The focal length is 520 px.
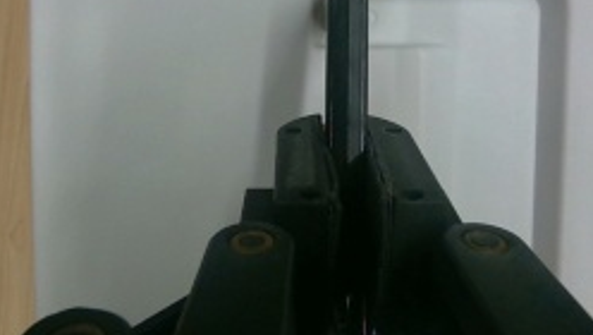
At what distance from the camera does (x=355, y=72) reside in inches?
3.58

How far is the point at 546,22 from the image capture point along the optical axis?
0.154m

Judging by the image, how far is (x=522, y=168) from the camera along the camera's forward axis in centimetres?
16.2

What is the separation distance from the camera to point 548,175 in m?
0.161

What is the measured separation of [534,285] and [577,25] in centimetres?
11.8

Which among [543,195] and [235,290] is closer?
[235,290]

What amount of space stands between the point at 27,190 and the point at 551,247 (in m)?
0.312

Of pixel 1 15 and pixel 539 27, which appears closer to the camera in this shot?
pixel 539 27

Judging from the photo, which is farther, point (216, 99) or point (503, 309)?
point (216, 99)

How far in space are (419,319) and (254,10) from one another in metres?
0.107

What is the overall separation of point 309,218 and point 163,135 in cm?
9.4

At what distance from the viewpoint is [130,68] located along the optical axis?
15.7cm

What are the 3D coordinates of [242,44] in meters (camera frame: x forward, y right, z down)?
(0.155, -0.016, -0.037)

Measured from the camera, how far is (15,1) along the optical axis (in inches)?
13.33

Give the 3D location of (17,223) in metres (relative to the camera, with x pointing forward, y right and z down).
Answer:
(0.342, -0.184, 0.037)

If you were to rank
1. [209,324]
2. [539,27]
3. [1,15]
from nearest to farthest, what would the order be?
[209,324]
[539,27]
[1,15]

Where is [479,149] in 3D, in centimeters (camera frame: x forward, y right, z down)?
(16.2, 5.7, -0.6)

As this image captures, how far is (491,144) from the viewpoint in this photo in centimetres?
16.2

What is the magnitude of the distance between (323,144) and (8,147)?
31.3 centimetres

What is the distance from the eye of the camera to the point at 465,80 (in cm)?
16.0

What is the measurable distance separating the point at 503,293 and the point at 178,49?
122mm

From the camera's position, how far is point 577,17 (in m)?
0.152

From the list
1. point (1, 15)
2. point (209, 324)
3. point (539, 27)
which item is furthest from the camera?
point (1, 15)
